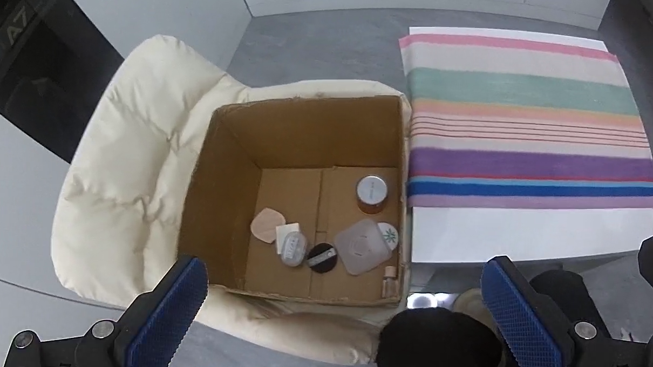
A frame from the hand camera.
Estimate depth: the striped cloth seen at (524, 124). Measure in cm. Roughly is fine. 58 centimeters.
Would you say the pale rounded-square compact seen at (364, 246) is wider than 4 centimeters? Yes.
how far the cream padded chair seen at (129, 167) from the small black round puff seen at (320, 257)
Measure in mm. 376 millimeters.
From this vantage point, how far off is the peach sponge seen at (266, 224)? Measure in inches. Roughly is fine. 24 inches.
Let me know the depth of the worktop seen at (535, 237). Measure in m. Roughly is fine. 0.49 meters.
